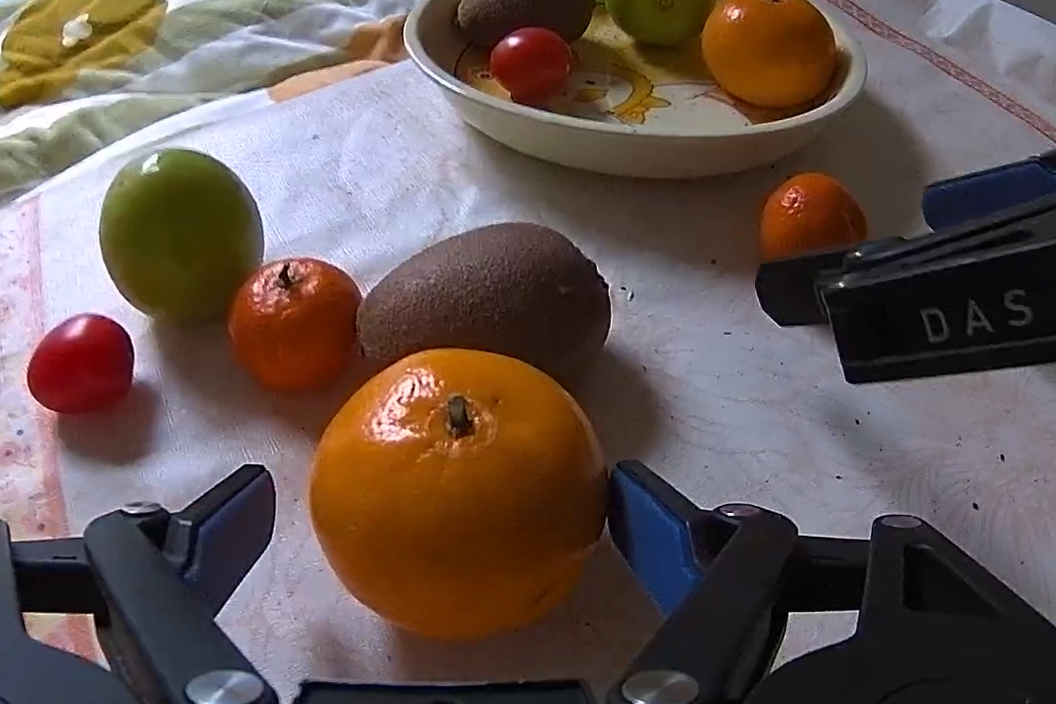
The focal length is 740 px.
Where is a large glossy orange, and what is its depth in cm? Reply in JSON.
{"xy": [456, 478], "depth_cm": 12.1}
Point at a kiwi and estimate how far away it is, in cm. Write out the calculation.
Pixel: (517, 290)
Opposite edges: (374, 288), (610, 309)
Apparent size = √((610 − 374)² + (309 − 288)²) = 237 px
True size ≈ 6.2 cm
Distance from the camera = focal length × true size ÷ apparent size = 740 × 6.2 ÷ 237 = 19.4 cm
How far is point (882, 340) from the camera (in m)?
0.12
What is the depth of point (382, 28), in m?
0.77
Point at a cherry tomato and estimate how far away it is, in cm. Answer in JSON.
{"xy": [83, 366], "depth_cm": 19.7}
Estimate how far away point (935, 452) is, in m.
0.17
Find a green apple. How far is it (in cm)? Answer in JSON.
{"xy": [182, 224], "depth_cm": 20.8}
